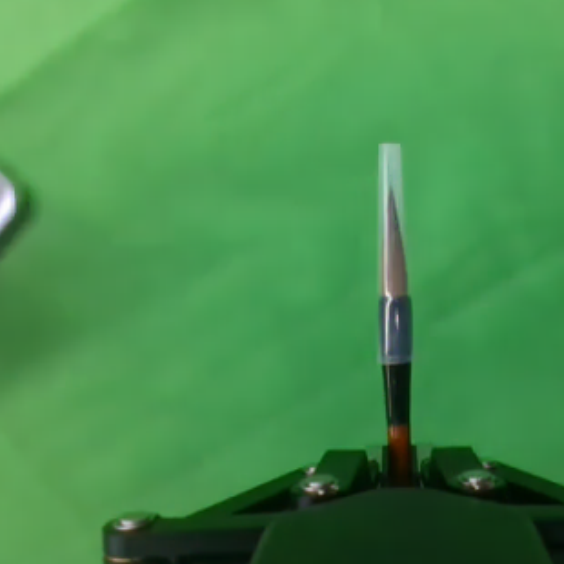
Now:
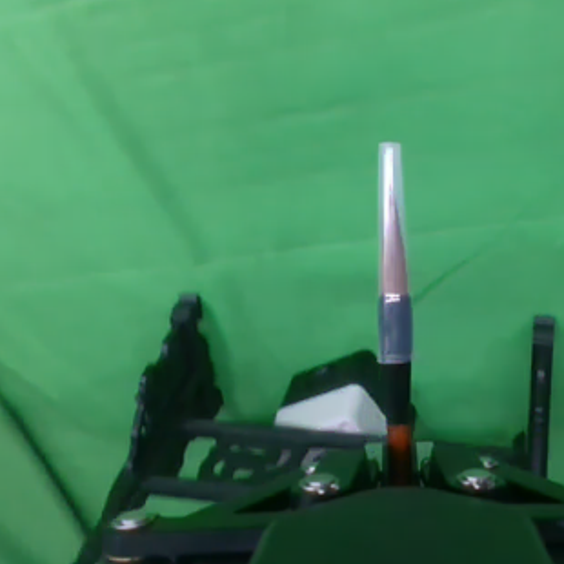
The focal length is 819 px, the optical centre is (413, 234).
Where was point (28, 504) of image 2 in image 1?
out of view
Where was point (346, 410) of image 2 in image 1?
out of view
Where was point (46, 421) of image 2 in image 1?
out of view
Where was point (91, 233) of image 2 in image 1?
out of view
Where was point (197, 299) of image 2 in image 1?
out of view
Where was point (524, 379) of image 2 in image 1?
out of view
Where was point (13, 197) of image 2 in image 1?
out of view
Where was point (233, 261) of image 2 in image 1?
out of view
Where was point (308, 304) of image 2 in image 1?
out of view
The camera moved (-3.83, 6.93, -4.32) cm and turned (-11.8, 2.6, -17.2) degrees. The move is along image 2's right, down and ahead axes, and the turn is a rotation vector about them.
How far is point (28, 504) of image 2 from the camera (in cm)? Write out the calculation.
In image 1: out of view, so can't triangulate
Depth by eye ≈ 72.8 cm
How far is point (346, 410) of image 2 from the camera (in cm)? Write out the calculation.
In image 1: out of view, so can't triangulate
Depth by eye ≈ 53.5 cm
